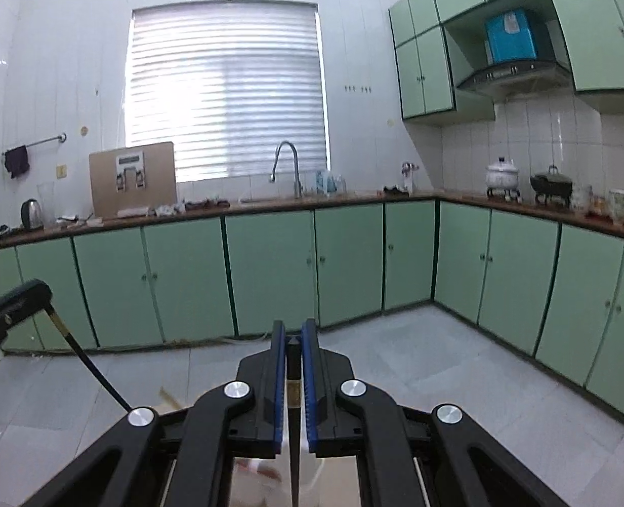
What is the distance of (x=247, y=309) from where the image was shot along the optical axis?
67.18 inches

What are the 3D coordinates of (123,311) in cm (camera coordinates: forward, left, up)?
(148.9, 105.1, -33.0)

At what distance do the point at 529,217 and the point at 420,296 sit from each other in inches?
39.99

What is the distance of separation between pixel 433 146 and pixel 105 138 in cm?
262.7

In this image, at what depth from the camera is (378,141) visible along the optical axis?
2.316 m

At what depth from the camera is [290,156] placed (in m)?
2.112

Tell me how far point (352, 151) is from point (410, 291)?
111.8 centimetres

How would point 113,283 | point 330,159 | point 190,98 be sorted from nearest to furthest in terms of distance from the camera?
point 113,283 < point 190,98 < point 330,159

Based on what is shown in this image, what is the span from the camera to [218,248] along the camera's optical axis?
1582mm

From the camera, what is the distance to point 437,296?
207.2 cm

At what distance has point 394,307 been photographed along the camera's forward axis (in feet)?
6.725

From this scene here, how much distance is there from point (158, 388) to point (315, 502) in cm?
127.1

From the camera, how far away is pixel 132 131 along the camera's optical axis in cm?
175.1

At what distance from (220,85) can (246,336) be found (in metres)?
1.679

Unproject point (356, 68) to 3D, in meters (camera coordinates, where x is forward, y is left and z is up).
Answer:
(2.124, -0.368, 1.455)

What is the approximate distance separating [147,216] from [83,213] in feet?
2.464

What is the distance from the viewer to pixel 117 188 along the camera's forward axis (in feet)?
5.016

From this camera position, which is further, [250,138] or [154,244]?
[250,138]

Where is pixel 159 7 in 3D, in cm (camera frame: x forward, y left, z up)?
(154.9, 109.8, 182.7)

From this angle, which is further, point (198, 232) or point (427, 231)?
point (427, 231)

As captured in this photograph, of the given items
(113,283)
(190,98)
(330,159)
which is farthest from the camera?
(330,159)

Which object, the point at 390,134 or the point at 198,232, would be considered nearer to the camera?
the point at 198,232

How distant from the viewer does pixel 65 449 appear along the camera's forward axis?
2.529 feet
